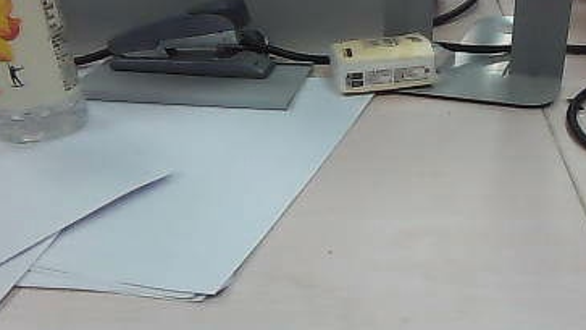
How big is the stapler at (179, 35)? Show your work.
Real size ≈ 11.1 cm
Opposite edges: (125, 33), (259, 39)
Size in the image = √((259 - 125)² + (39 - 33)²) = 134 px
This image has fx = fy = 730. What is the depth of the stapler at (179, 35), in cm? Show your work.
Distance = focal length · real size / size in the image = 730 · 11.1 / 134 = 60.5 cm
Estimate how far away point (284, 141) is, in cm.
51.1
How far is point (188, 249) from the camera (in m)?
0.397
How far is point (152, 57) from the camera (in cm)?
61.7
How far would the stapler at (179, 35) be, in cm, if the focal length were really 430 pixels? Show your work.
Distance = focal length · real size / size in the image = 430 · 11.1 / 134 = 35.6 cm
